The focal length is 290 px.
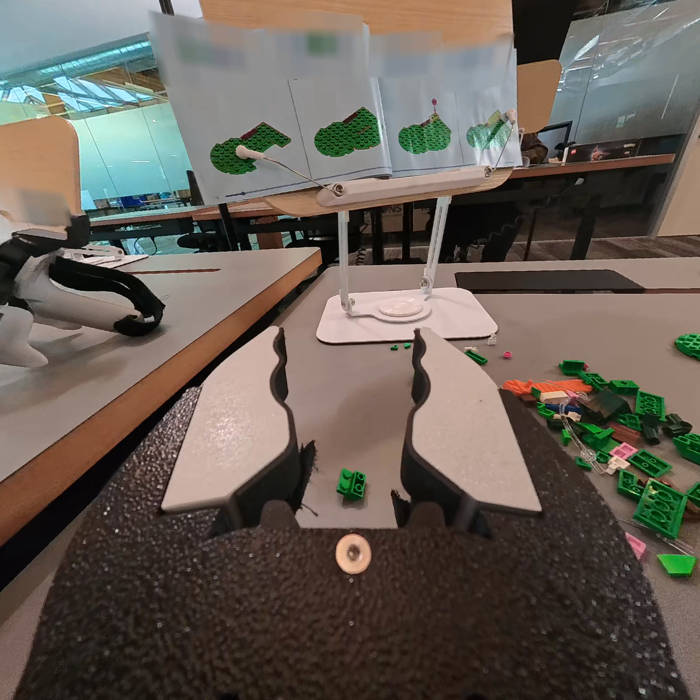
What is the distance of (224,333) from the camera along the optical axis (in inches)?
13.21

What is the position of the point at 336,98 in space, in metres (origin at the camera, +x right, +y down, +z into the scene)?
(-0.013, -0.232, 0.272)

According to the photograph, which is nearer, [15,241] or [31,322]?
[15,241]

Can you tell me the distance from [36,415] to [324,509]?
217 millimetres

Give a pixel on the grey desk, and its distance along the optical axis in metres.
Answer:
[356,394], 0.277 metres

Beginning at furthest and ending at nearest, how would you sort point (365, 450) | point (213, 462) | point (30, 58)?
point (30, 58) > point (365, 450) > point (213, 462)

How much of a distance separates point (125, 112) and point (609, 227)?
5964 millimetres

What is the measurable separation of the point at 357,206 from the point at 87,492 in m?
0.336

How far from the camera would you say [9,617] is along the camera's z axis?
0.149 m

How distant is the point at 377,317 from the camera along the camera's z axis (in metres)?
0.400

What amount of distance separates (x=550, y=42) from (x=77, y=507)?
6.058 feet

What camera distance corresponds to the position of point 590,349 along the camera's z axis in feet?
1.007

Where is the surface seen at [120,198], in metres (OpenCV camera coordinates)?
(-3.269, -2.160, 4.177)

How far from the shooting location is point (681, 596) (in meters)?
0.134

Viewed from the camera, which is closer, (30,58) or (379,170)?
(379,170)

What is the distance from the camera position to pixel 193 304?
15.46 inches

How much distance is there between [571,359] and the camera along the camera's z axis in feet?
0.967

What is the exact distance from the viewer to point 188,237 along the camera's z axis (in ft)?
8.616
